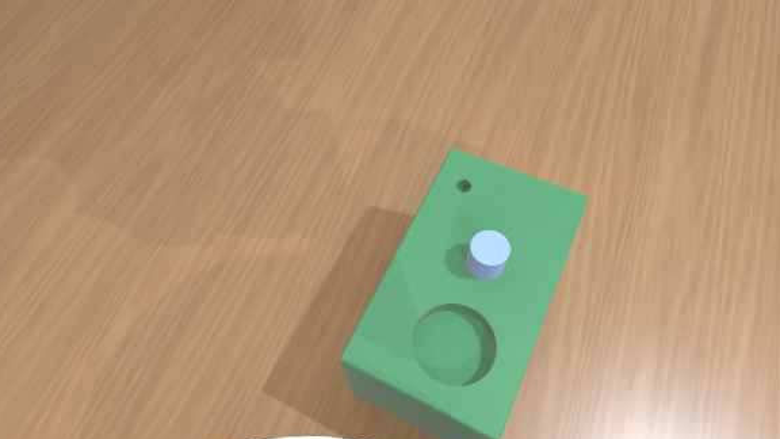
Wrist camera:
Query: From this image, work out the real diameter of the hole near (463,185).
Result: 0.5 cm.
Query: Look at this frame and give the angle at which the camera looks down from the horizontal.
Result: 61°.
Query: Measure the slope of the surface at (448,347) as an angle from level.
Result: 0°.
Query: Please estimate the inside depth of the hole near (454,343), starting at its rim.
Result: 0.6 cm.
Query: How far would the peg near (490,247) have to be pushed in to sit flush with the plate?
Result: 1.0 cm.
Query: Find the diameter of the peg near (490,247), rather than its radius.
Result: 1.0 cm.
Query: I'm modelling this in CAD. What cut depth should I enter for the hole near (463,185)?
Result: 0.4 cm.
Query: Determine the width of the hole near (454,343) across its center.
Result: 2.2 cm.
